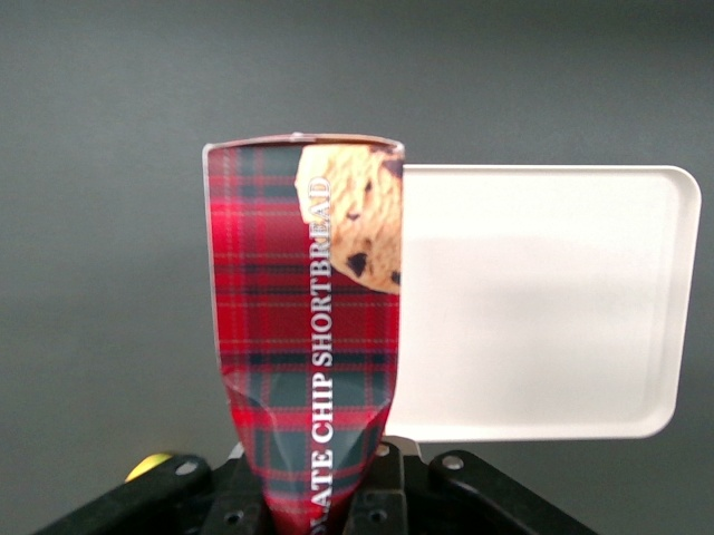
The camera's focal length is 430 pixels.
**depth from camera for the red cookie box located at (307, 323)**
88 millimeters

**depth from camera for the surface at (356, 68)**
379 millimeters

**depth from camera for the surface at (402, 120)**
387 millimeters

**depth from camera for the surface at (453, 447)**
437 millimeters

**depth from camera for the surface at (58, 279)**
402 millimeters

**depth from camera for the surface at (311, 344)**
89 millimeters

